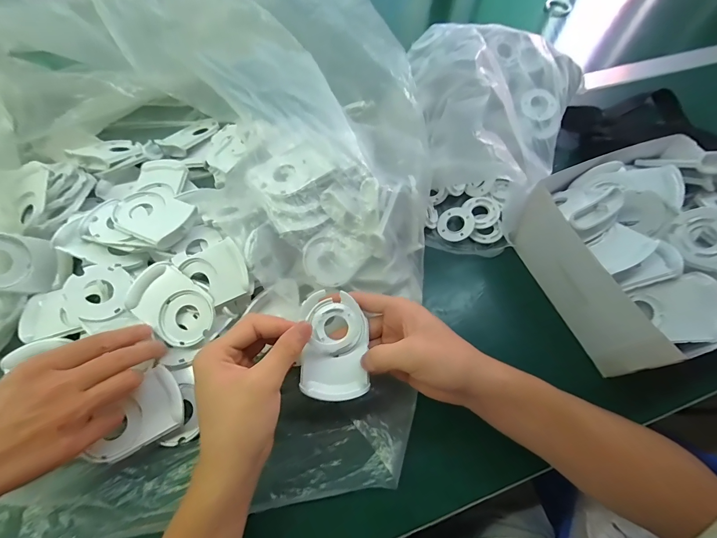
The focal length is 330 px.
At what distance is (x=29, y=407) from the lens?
224mm

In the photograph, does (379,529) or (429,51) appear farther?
(429,51)

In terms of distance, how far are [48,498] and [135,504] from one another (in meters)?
0.07

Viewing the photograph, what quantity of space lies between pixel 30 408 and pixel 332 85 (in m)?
0.45

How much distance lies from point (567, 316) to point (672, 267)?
0.10 metres

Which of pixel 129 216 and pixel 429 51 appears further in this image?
pixel 429 51

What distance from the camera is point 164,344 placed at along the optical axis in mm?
312

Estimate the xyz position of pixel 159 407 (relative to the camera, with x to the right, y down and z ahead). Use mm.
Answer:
(-176, 122, 293)

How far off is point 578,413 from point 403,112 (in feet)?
1.15

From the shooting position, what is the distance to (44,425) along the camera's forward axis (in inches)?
8.92

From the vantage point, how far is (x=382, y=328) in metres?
0.30

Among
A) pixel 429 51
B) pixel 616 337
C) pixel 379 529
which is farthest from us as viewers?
pixel 429 51

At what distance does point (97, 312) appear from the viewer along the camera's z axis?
314mm

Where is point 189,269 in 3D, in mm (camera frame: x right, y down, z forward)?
(-167, 1, 329)

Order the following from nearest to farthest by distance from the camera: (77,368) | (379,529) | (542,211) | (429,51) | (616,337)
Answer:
(77,368) → (379,529) → (616,337) → (542,211) → (429,51)

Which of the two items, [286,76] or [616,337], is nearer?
[616,337]

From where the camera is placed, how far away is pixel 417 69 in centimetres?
43.7

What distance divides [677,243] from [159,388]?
1.625 feet

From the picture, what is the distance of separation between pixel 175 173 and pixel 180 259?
0.14 metres

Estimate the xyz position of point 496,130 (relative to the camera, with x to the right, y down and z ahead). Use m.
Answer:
(0.155, -0.155, 0.373)

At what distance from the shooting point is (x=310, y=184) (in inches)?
12.84

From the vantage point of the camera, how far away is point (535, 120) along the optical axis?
409 mm

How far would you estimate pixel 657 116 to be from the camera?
1.740 feet
